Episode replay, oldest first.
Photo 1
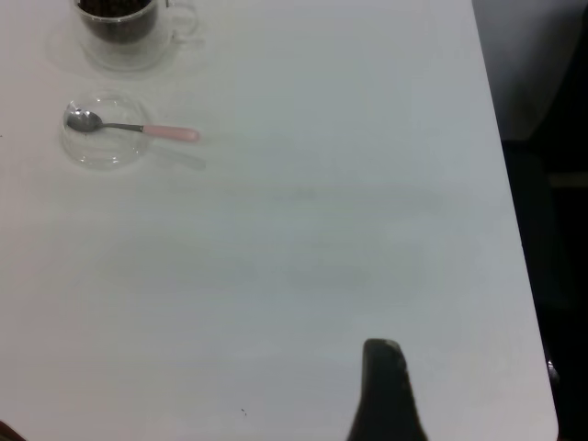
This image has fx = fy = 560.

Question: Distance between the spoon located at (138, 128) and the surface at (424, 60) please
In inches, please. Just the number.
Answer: 12.5

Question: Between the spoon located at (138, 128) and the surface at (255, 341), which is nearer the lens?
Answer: surface at (255, 341)

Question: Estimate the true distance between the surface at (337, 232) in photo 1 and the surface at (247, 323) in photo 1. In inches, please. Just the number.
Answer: 4.7

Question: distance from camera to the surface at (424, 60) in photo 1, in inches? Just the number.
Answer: 24.5

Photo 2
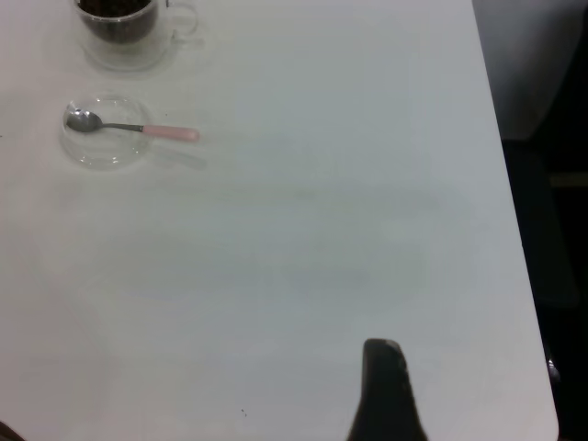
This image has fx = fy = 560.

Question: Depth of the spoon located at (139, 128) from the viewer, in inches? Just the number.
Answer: 22.0

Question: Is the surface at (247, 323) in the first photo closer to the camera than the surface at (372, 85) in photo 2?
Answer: Yep.

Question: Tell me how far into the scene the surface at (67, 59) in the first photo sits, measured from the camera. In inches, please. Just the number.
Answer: 23.4

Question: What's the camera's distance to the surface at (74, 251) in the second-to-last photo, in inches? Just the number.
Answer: 19.4

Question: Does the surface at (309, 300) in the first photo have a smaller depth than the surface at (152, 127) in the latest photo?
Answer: Yep.

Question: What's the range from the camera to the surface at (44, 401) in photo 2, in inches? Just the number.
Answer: 17.0

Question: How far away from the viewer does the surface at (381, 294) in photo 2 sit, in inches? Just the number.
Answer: 19.3

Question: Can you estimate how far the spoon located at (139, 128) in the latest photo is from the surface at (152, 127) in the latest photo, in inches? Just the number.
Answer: 0.5

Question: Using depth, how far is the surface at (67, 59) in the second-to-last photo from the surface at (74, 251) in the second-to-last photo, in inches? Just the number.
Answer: 8.9

